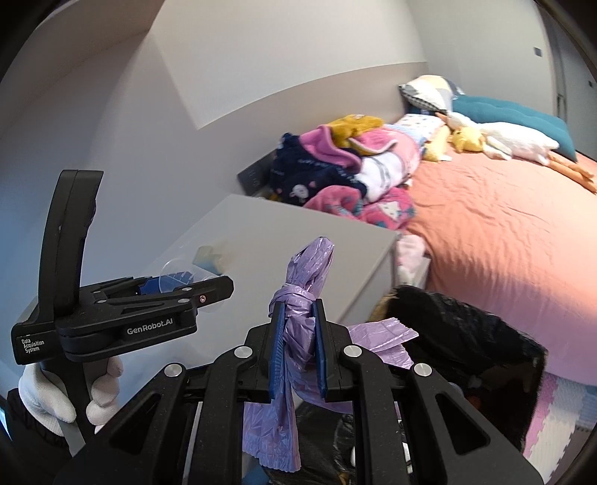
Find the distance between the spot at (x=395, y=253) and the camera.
Somewhere near 34.1cm.

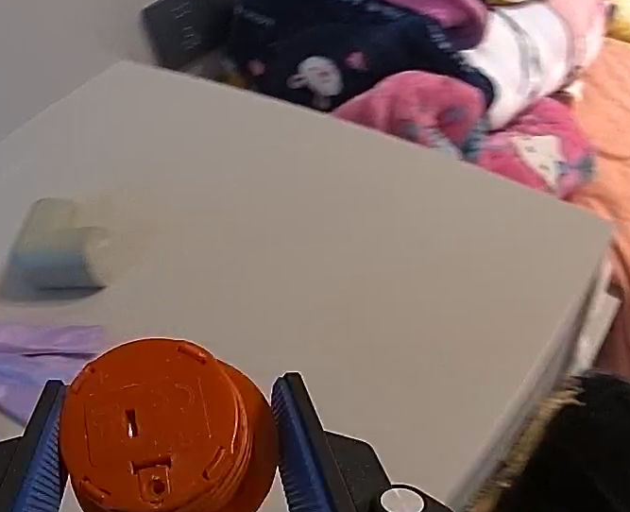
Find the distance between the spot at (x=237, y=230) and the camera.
Somewhere near 34.3cm.

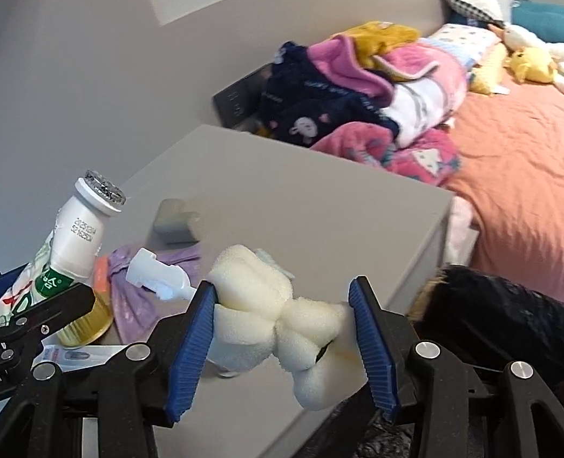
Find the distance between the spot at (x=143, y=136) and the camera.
Somewhere near 54.8cm.

